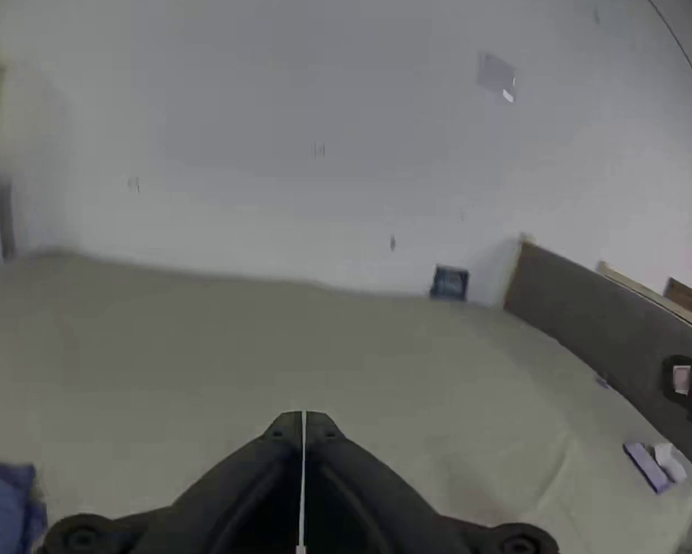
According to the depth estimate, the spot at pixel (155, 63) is 770 millimeters from the camera.
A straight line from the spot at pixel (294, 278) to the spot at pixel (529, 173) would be 1133 millimeters long.
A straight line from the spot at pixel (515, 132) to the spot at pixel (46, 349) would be 1700 millimeters long.
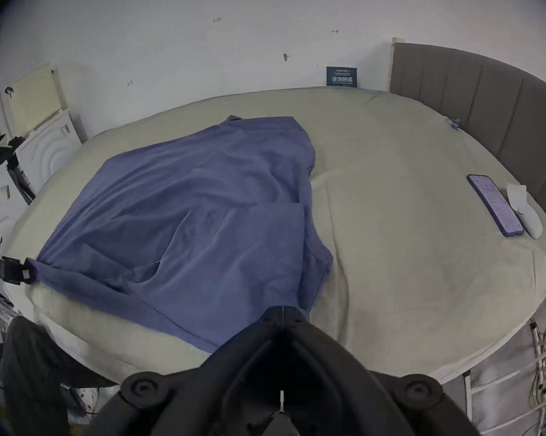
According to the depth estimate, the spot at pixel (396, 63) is 677 millimeters from the camera.
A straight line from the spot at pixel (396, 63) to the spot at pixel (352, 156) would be 889 millimeters long.
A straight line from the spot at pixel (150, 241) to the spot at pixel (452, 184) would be 506 millimeters long.
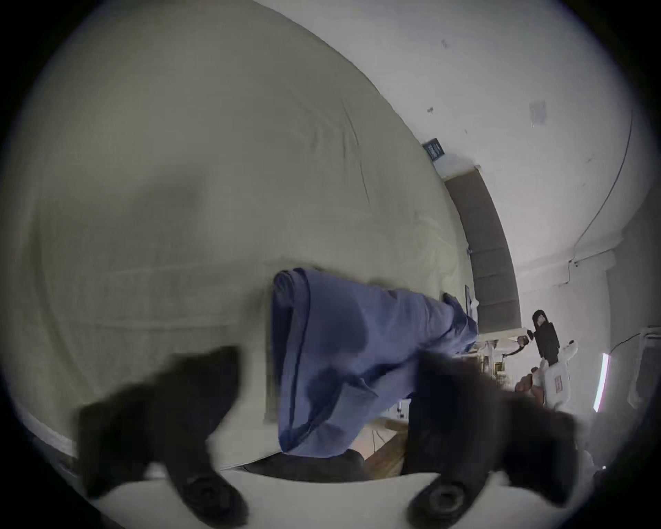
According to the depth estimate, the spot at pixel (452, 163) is 1135 millimeters from the camera.
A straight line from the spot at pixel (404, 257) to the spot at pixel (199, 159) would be 296 millimeters long.
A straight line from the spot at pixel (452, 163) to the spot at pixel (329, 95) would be 1330 millimeters long.
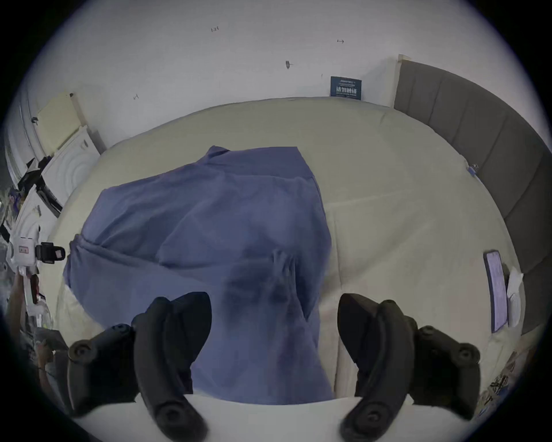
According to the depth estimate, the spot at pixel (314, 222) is 194 millimeters from the camera.
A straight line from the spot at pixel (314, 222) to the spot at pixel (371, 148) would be 255 millimeters long.
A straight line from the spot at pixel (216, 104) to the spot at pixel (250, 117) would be 457 millimeters long.
